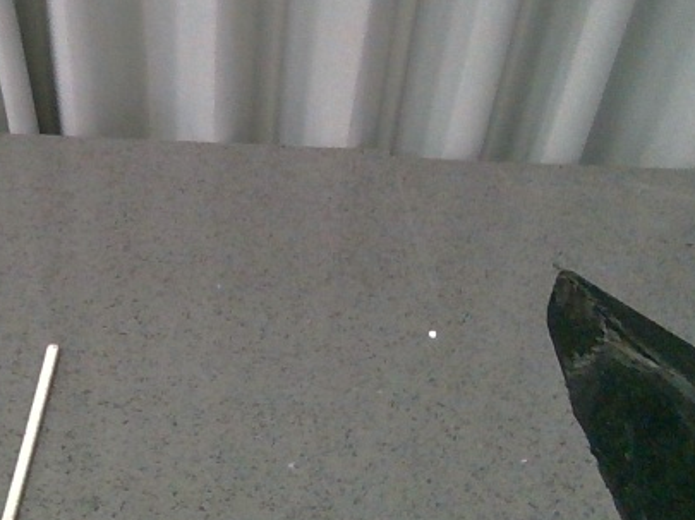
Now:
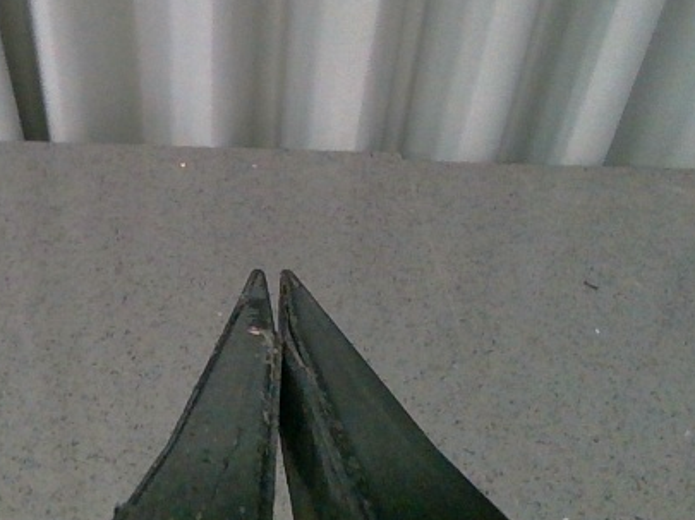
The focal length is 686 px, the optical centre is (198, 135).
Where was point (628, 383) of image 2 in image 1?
hidden
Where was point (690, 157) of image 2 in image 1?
[659, 158]
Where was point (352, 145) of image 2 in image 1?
[345, 142]
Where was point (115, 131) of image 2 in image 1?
[124, 127]
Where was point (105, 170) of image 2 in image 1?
[115, 161]
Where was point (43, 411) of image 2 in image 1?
[59, 364]
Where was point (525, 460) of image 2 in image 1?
[490, 412]
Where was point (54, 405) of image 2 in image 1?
[68, 360]
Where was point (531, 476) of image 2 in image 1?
[494, 425]
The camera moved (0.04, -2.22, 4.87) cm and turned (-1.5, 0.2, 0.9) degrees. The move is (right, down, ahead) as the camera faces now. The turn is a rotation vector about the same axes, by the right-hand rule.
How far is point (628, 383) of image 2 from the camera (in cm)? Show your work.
Same point in image 1: hidden, so can't triangulate
Depth ≈ 41.1 cm
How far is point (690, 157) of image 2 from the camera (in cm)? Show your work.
Same point in image 1: (659, 158)
Lens distortion: too large to triangulate
Depth ≈ 62.7 cm
